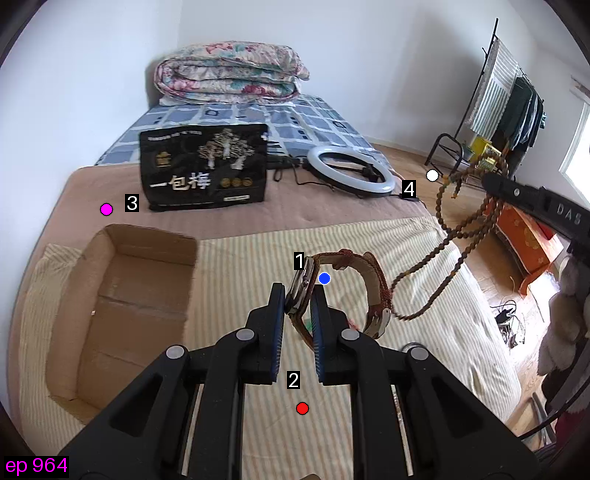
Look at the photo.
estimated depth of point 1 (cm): 35
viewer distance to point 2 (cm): 21
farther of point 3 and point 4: point 4
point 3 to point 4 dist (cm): 210
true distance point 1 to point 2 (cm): 20
